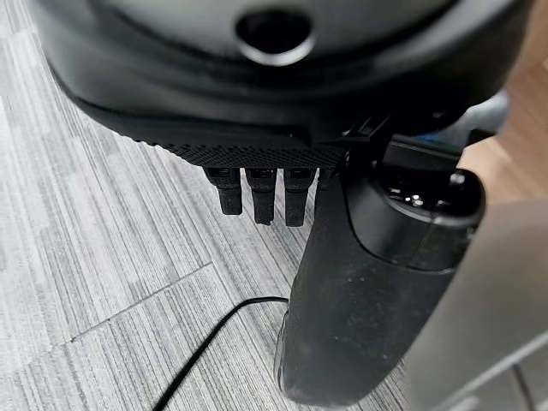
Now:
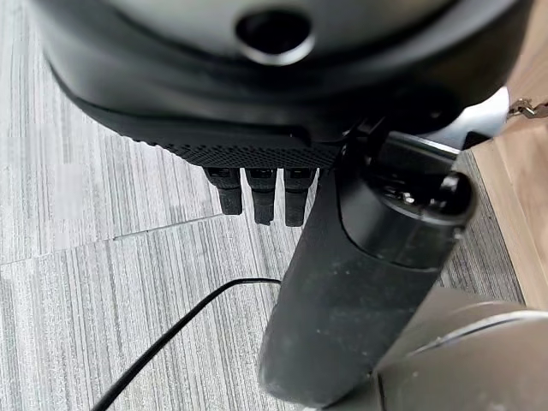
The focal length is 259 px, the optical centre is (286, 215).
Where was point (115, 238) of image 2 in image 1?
[73, 339]
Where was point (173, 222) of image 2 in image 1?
[136, 300]
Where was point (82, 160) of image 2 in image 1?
[19, 263]
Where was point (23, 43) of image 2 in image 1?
out of view
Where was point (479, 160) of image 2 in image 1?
hidden
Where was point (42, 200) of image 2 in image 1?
out of view
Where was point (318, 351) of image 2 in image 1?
moved
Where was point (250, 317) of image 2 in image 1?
[249, 378]
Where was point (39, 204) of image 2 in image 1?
out of view
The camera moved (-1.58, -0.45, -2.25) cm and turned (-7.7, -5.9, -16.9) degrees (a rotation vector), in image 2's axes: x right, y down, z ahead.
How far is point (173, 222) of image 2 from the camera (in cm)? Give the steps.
Match in image 1: (136, 300)
Lens distortion: small
Without the rotation = (136, 300) rotated by (7.7, 5.9, 16.9) degrees = (161, 220)
Shift in x = 161 - 173 = -12 px
Pixels from centre = 161 - 286 = -125 px
Depth = (focal length × move right - pixels from centre × move ahead) / shift = (259 × (-1.58) - (-125) × (-2.25)) / (-12) = (-409.22 - 281.25) / (-12) = -690.47 / (-12) = 57.5 cm
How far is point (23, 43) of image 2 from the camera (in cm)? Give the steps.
Match in image 1: out of view, so can't triangulate
Estimated depth ≈ 70.6 cm
